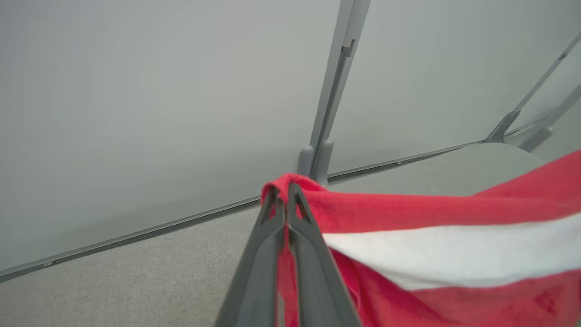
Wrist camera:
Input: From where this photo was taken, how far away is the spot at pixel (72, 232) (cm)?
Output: 43.0
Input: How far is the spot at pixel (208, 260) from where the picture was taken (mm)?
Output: 255
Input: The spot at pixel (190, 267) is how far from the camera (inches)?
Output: 9.7
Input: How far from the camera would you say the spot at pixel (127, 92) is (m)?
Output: 0.318
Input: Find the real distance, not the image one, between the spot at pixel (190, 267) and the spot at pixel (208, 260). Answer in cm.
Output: 2.0
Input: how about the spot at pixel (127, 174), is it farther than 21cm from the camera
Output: yep
